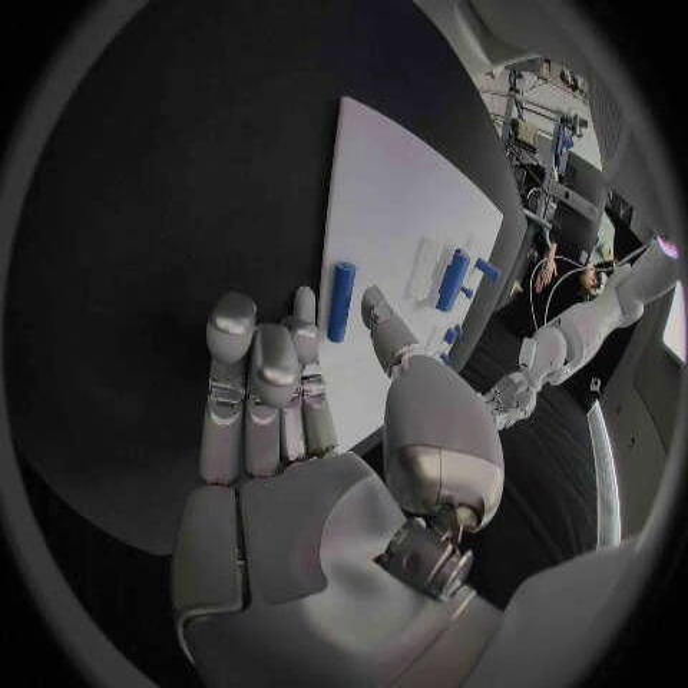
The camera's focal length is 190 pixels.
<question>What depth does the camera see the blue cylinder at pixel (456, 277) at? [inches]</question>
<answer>7.4</answer>
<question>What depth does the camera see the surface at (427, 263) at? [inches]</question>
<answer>7.5</answer>
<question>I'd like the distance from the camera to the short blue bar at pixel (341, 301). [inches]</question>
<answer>5.2</answer>
